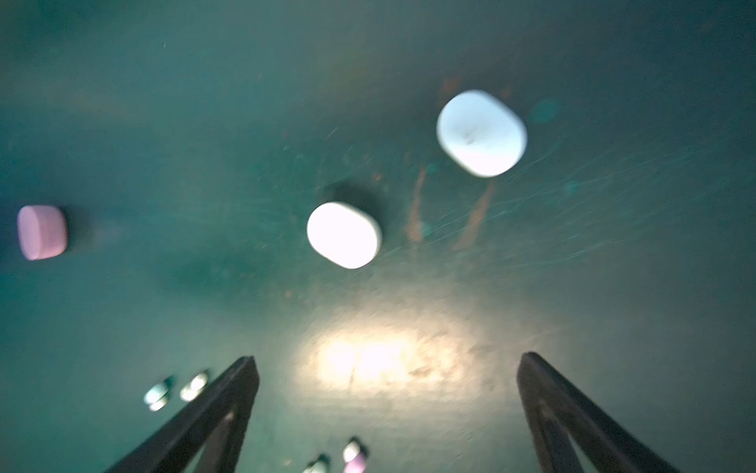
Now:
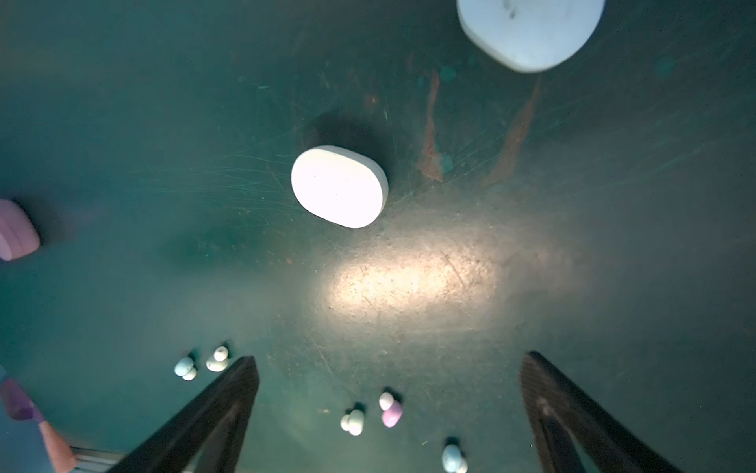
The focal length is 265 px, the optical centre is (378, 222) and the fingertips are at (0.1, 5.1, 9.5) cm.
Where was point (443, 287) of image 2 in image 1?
[416, 335]
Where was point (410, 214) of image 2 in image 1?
[395, 265]
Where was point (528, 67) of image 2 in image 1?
[480, 174]
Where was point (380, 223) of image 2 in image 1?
[370, 269]
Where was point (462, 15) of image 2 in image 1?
[440, 135]
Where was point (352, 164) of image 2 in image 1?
[358, 218]
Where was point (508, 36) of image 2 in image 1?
[467, 153]
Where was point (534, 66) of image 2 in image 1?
[483, 173]
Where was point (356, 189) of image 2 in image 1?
[356, 237]
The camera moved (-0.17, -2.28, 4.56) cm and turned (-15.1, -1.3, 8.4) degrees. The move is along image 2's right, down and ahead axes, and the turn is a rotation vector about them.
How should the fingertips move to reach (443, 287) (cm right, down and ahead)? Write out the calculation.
In image 1: (416, 335)
Lens distortion: small, but non-square pixels can throw off triangulation
Depth by eye ≈ 19.0 cm
Right of the camera ≈ 4.7 cm
Down from the camera ≈ 4.4 cm
From the fingertips = (right, down, depth) - fingertips = (4.7, 4.4, 19.0) - (0.1, 5.1, 9.5) = (4.6, -0.7, 9.5) cm
Is that point where the fingertips would close? no
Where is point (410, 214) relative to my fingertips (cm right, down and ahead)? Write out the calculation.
In image 1: (395, 265)
Lens distortion: small, but non-square pixels can throw off triangulation
Depth by eye ≈ 17.8 cm
Right of the camera = (x - centre x) · depth / focal length = (410 - 378) · 17.8 / 265 = 2.1 cm
Down from the camera = (y - centre y) · depth / focal length = (214 - 222) · 17.8 / 265 = -0.5 cm
From the fingertips = (right, down, depth) - fingertips = (2.1, -0.5, 17.8) - (0.1, 5.1, 9.5) = (2.0, -5.6, 8.3) cm
Is that point where the fingertips would close? no
